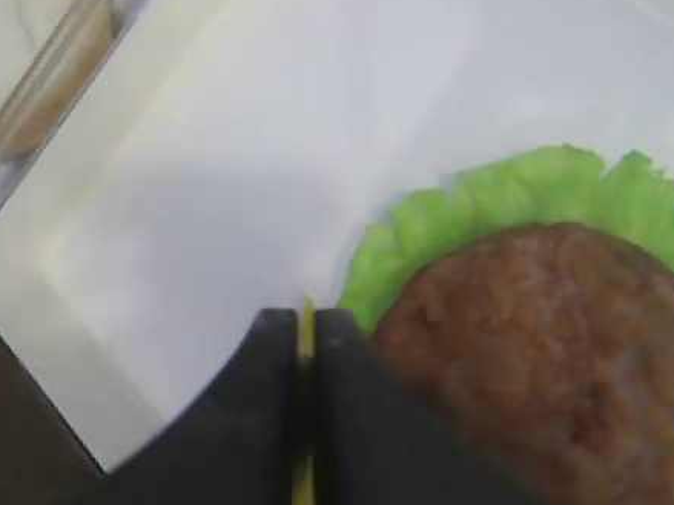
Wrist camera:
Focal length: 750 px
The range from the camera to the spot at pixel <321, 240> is 255 mm.
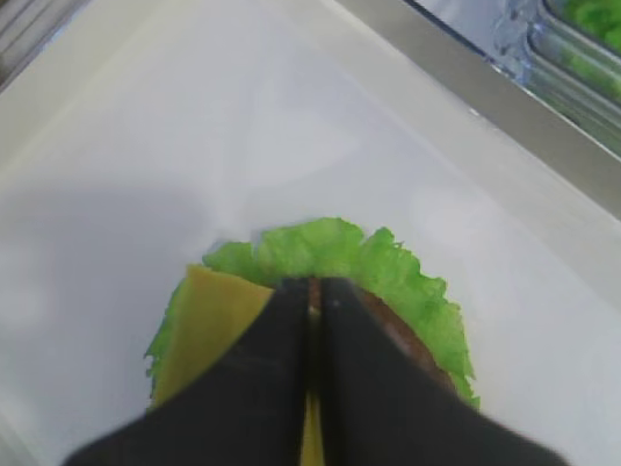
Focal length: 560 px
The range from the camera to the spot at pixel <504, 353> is 214 mm.
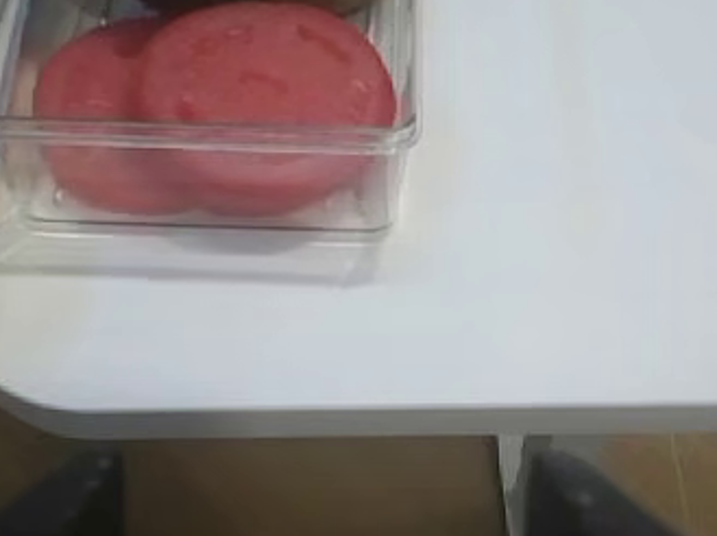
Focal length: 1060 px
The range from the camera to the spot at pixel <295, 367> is 312 mm.
